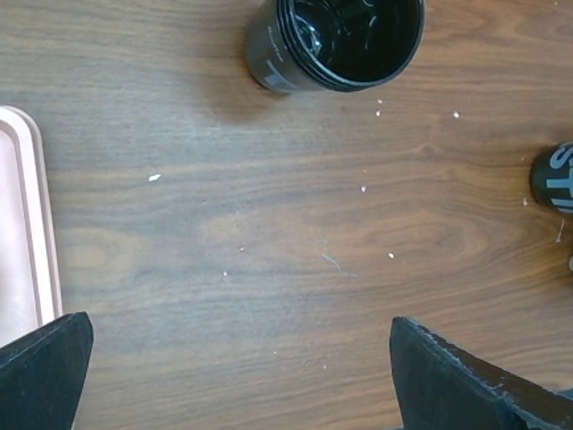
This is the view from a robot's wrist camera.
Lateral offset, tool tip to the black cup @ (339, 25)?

From here, 6.2 centimetres to the right.

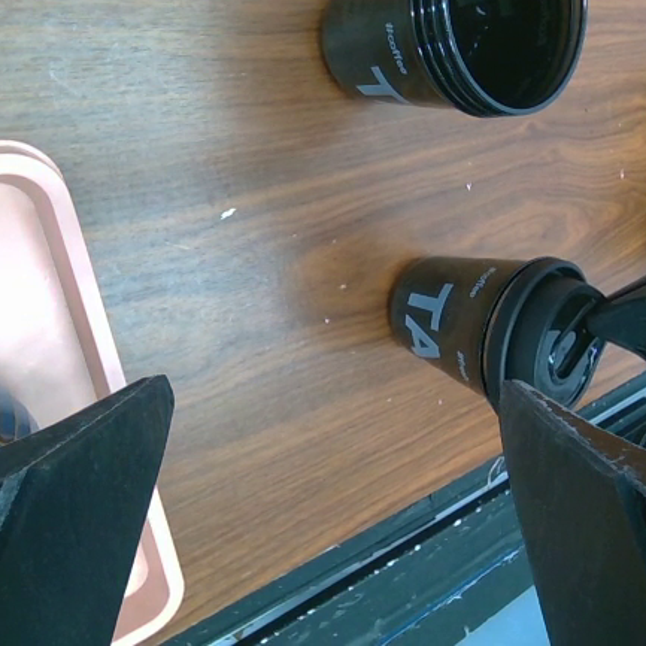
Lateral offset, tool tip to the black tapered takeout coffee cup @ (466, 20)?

From here, 6.2 centimetres to the right.

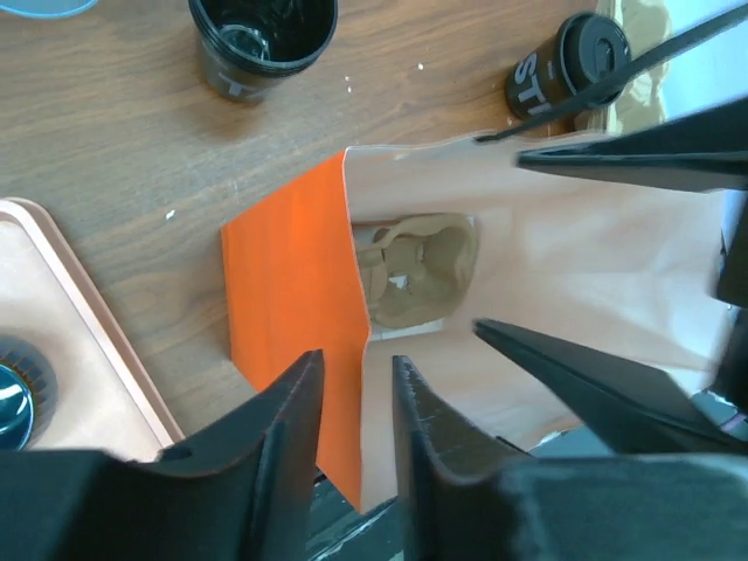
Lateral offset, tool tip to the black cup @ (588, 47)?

From here, 19.7 centimetres to the right.

